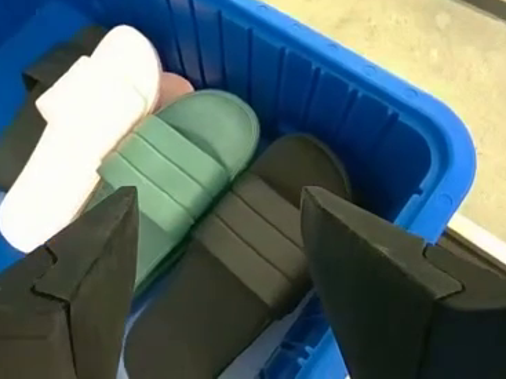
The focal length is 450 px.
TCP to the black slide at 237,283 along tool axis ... 7.6 in
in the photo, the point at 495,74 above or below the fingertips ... above
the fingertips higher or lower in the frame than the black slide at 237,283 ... higher
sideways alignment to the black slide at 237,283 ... 1.1 in right
